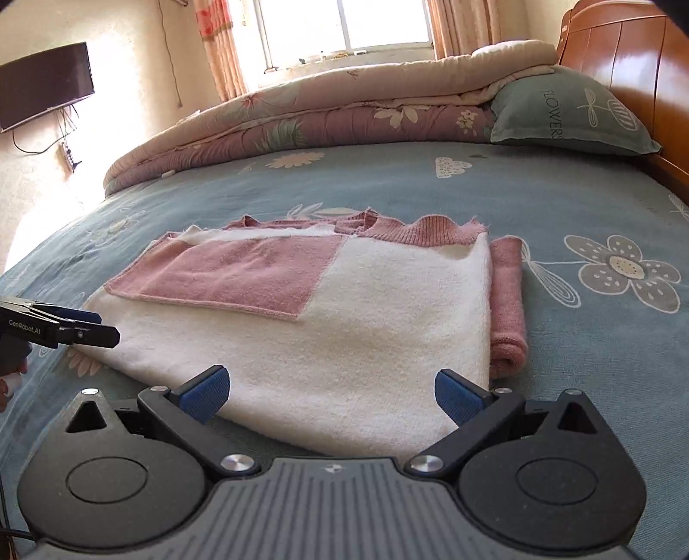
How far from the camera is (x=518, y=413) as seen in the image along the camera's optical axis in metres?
0.08

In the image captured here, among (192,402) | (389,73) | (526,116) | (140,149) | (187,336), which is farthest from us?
(140,149)

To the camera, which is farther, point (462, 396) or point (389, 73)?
point (389, 73)

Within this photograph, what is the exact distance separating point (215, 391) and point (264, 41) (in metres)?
2.93

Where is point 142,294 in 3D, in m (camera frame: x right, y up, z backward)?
(-0.211, 0.002, -0.311)

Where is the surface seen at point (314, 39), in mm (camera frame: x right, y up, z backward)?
(-157, 2047, -1954)

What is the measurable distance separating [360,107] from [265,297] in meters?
0.78

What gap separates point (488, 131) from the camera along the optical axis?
0.68m

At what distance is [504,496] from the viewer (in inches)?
1.71

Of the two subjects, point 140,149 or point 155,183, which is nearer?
point 155,183

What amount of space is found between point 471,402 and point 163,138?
1.40 metres

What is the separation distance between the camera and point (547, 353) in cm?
18.5

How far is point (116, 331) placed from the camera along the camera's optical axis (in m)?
0.23

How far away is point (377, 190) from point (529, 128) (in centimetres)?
43.4

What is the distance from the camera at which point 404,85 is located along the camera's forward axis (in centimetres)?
72.4

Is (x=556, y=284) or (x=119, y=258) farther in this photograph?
(x=119, y=258)

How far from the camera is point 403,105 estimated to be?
0.77 meters

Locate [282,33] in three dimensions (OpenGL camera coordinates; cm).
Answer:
(-42.2, 217.1, -196.8)

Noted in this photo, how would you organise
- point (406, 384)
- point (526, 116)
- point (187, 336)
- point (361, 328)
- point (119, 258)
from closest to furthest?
1. point (406, 384)
2. point (361, 328)
3. point (187, 336)
4. point (119, 258)
5. point (526, 116)

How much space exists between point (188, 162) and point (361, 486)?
4.106 feet

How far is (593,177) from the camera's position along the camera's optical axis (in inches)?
17.12

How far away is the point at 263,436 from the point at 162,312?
0.587ft

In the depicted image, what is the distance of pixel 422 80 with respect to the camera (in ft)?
2.30
